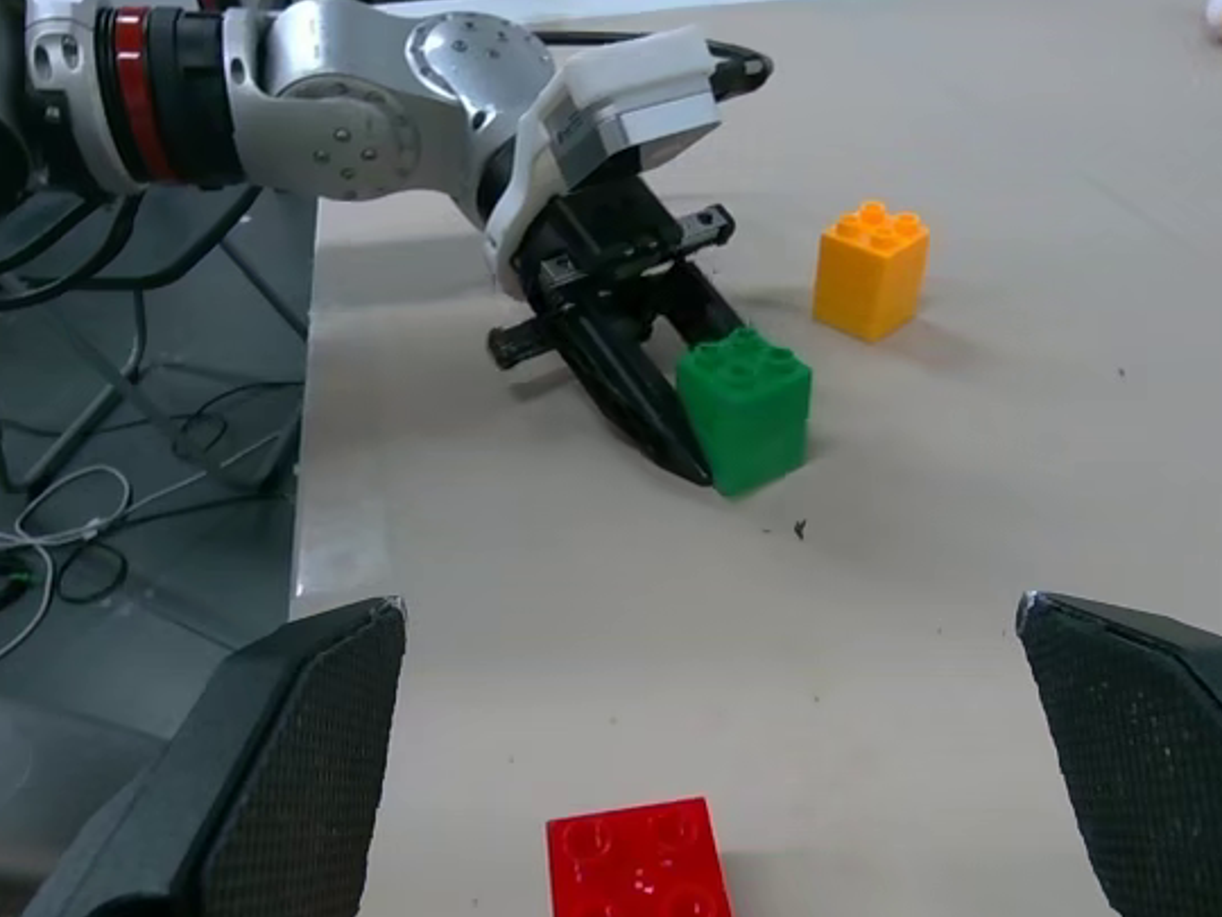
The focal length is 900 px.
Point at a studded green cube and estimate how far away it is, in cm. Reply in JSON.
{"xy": [743, 386], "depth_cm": 26.6}
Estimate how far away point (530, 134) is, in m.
0.273
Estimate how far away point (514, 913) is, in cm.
18.8
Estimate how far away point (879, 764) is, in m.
0.211
